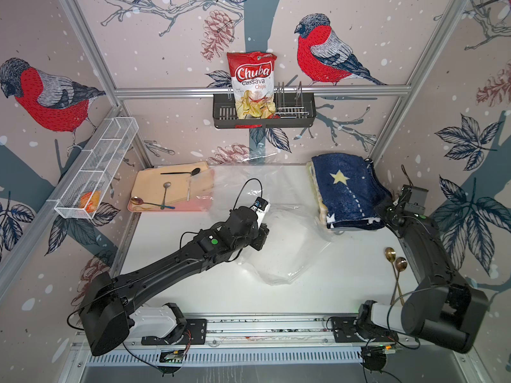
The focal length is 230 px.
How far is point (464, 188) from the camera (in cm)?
73.9
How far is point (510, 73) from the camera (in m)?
0.60
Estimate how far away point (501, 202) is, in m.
0.64
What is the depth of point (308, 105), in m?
0.95
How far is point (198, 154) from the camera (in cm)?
123.5
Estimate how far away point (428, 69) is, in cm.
86.8
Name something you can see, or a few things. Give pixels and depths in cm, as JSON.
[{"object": "pink tray", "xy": [186, 186], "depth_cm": 114.6}, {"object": "gold spoon pair", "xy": [390, 253], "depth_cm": 89.9}, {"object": "red Chuba chips bag", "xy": [252, 80], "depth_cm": 83.2}, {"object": "silver white-handled spoon", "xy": [190, 176], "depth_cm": 117.0}, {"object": "beige wooden cutting board", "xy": [187, 180], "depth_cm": 116.7}, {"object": "black spoon", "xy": [195, 171], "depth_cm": 120.6}]
